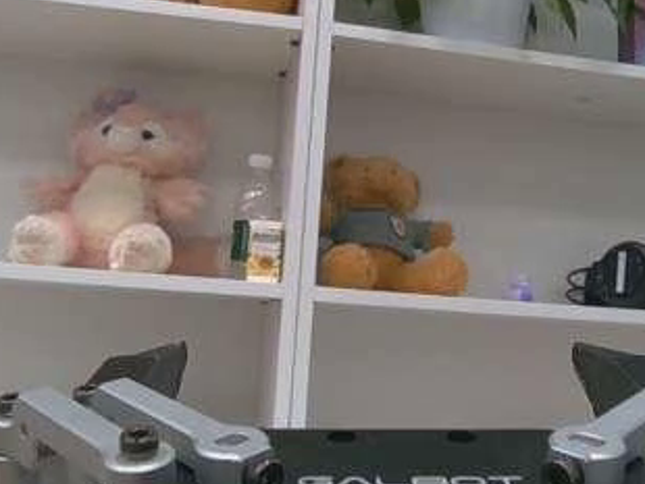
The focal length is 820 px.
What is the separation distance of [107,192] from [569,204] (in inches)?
28.92

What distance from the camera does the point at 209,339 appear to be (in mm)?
1218

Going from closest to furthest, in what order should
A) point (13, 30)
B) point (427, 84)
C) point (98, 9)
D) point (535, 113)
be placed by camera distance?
1. point (98, 9)
2. point (13, 30)
3. point (427, 84)
4. point (535, 113)

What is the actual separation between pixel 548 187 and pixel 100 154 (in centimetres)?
70.8

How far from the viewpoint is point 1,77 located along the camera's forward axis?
119.5 cm

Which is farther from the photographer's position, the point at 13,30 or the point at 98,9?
the point at 13,30

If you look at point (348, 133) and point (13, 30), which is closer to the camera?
point (13, 30)

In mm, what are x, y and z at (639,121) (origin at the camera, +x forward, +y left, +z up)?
(1327, -526, 201)

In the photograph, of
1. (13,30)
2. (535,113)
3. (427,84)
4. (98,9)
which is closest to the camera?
(98,9)

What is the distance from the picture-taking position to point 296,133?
3.369 ft

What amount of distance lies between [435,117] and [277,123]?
0.845ft

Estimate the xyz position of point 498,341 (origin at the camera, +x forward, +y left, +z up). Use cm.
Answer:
(129.2, -27.6, -15.5)

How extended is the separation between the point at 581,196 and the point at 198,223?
2.054ft

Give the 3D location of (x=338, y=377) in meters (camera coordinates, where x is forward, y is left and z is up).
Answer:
(1.245, -0.024, -0.200)

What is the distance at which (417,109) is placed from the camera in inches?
51.28

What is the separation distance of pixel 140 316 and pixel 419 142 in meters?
0.506

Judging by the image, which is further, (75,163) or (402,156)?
(402,156)

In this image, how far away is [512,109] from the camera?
1.308m

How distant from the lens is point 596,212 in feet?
4.406

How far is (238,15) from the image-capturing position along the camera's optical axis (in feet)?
3.358

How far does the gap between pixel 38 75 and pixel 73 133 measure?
0.434 feet

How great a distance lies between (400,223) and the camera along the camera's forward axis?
1.170 metres

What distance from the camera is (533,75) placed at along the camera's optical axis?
1.148m
